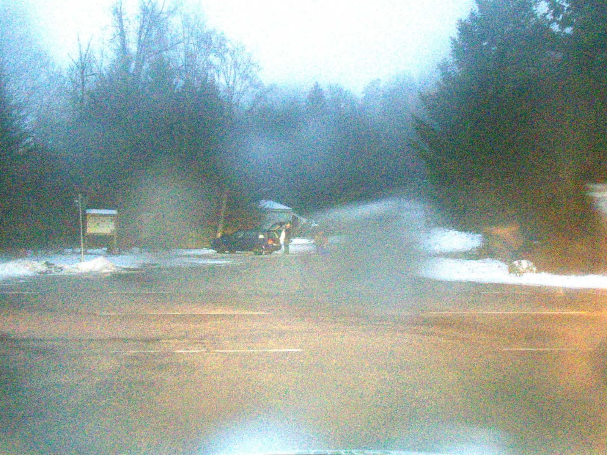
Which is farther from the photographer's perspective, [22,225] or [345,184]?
[345,184]

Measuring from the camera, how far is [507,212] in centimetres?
3559

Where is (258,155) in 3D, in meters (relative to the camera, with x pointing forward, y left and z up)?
(42.25, 3.13, 4.73)

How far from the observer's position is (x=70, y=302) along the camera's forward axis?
483 inches

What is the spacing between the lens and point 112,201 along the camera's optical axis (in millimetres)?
34248

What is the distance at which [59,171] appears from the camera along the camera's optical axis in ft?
97.8

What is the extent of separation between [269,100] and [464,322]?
110ft

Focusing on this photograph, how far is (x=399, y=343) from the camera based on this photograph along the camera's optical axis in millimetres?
8172

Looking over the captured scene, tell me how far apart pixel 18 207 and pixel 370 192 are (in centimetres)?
4502

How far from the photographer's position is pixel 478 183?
33415mm

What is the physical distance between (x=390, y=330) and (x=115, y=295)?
7.02 metres

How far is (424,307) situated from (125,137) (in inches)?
1023

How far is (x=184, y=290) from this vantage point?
49.3 ft

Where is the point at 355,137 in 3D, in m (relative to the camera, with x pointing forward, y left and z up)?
(68.41, -5.80, 9.64)

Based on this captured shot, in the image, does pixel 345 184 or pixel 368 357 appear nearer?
pixel 368 357

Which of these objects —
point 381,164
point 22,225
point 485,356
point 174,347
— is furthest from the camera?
point 381,164

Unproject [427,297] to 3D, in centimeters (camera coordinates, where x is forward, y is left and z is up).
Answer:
(1364, -277, -149)

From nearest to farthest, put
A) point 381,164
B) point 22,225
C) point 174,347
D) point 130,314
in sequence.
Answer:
point 174,347 → point 130,314 → point 22,225 → point 381,164

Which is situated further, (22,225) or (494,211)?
(494,211)

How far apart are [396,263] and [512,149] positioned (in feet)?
31.3

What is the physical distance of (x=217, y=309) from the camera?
1117 cm

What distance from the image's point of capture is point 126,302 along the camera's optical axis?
1249 cm

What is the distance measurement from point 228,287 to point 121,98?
749 inches
